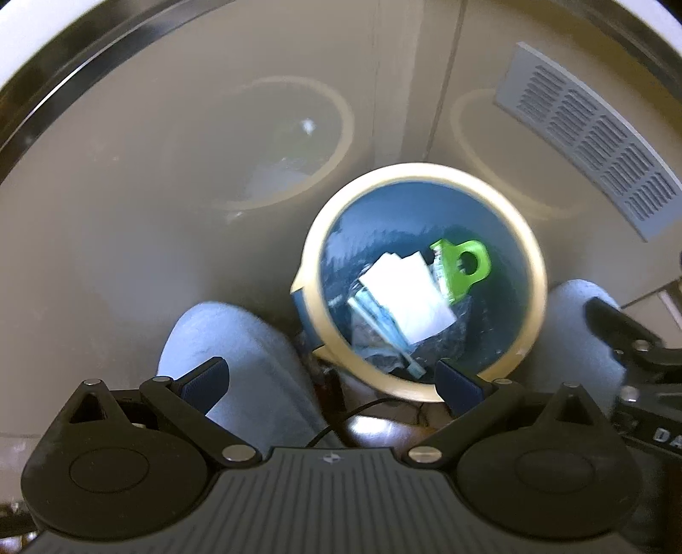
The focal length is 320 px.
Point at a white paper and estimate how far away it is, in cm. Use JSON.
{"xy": [401, 283], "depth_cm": 51.7}
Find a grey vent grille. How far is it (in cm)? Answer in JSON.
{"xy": [538, 91], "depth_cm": 22.2}
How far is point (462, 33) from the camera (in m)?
0.228
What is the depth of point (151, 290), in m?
0.257
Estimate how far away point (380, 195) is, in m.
0.402
